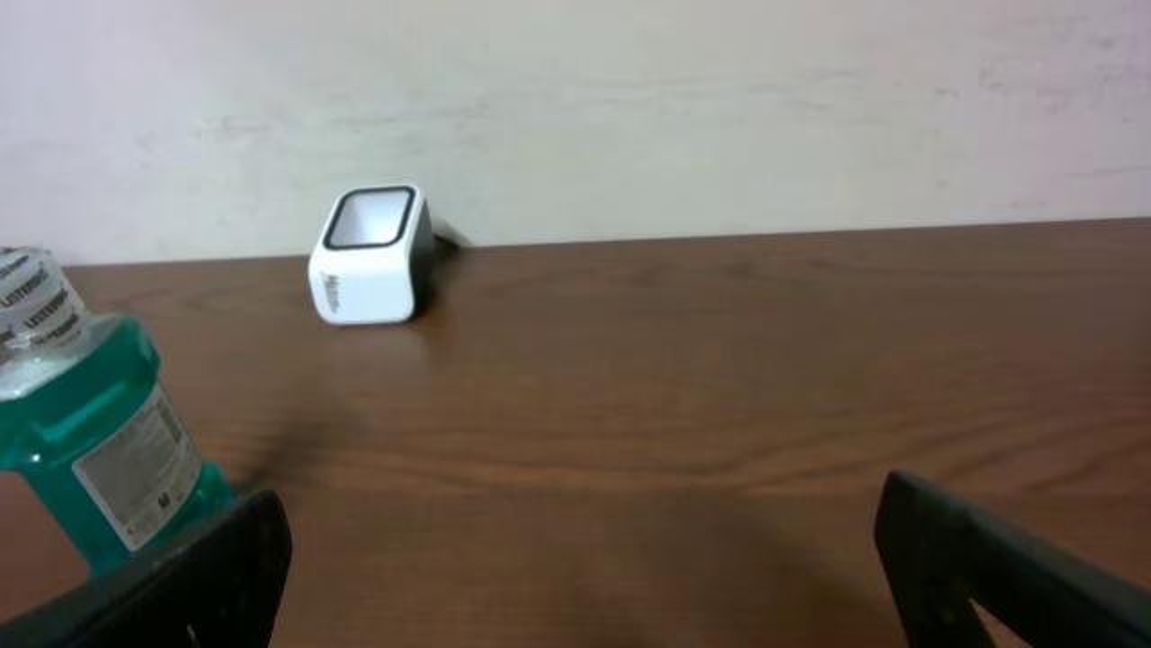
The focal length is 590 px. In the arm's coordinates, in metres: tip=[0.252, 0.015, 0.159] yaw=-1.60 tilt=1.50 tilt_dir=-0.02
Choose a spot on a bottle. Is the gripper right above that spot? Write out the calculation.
Bottle: pixel (98, 447)
Spot straight below the gripper: below the picture
Gap right in the picture ≈ -0.208 m
Gap up in the picture ≈ 0.119 m
Picture right, in the arm's axes = (cos(yaw), sin(yaw)) = (cos(-1.60), sin(-1.60)) = (-0.029, -1.000)
Picture up, in the arm's axes = (-sin(yaw), cos(yaw)) = (1.000, -0.029)
Move = gap right × picture right + gap up × picture up = -0.208 × (-0.029, -1.000) + 0.119 × (1.000, -0.029) = (0.125, 0.205) m
Goal = tip + move = (0.252, 0.015) + (0.125, 0.205) = (0.377, 0.220) m
Length of the move = √(0.125² + 0.205²) = 0.240 m
Lined up (within 0.02 m)? 0.240 ≥ 0.02, so no
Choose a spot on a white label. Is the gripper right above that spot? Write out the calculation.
White label: pixel (137, 474)
Spot straight below the gripper: below the picture
Gap right in the picture ≈ -0.206 m
Gap up in the picture ≈ 0.127 m
Picture right, in the arm's axes = (cos(yaw), sin(yaw)) = (cos(-1.60), sin(-1.60)) = (-0.029, -1.000)
Picture up, in the arm's axes = (-sin(yaw), cos(yaw)) = (1.000, -0.029)
Move = gap right × picture right + gap up × picture up = -0.206 × (-0.029, -1.000) + 0.127 × (1.000, -0.029) = (0.133, 0.202) m
Goal = tip + move = (0.252, 0.015) + (0.133, 0.202) = (0.385, 0.217) m
Length of the move = √(0.133² + 0.202²) = 0.242 m
Lined up (within 0.02 m)? 0.242 ≥ 0.02, so no
